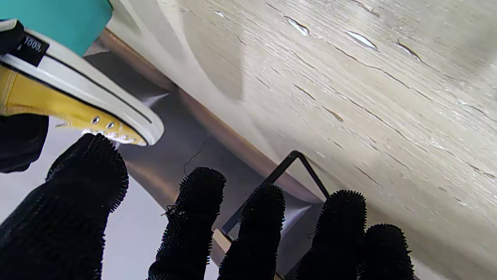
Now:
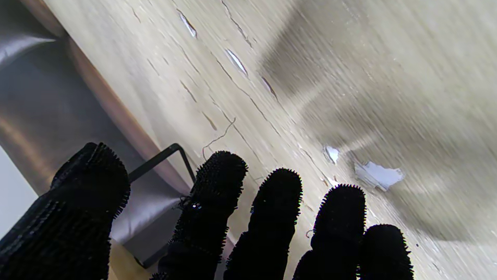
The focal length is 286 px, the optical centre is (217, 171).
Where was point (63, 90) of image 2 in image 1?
[182, 132]
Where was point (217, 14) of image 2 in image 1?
[331, 1]
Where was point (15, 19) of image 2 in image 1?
[137, 87]
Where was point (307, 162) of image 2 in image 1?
[477, 119]
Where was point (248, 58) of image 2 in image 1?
[375, 29]
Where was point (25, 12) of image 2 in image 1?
[143, 79]
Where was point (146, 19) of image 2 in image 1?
[252, 40]
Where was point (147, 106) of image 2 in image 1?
[259, 123]
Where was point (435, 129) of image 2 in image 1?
out of view
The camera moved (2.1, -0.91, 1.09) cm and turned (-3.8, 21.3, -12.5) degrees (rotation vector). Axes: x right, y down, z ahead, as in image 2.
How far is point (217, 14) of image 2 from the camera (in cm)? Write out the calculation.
In image 1: (331, 1)
Lens distortion: small
With the camera's turn undone = (331, 1) rotated by (3.8, -21.3, 12.5) degrees = (255, 8)
Shift in x = 255 - 217 = 38 px
Pixels from centre = 255 - 217 = 38 px
Depth = (focal length * move right - pixels from centre * move ahead) / shift = (286 * 2.1 - 38 * 1.09) / 38 = (600.6 - 41.42) / 38 = 559.18 / 38 = 14.7 cm
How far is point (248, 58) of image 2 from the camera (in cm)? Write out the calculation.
In image 1: (375, 29)
Lens distortion: small
With the camera's turn undone = (375, 29) rotated by (3.8, -21.3, 12.5) degrees = (283, 49)
Shift in x = 283 - 248 = 35 px
Pixels from centre = 283 - 217 = 66 px
Depth = (focal length * move right - pixels from centre * move ahead) / shift = (286 * 2.1 - 66 * 1.09) / 35 = (600.6 - 71.94) / 35 = 528.66 / 35 = 15.1 cm
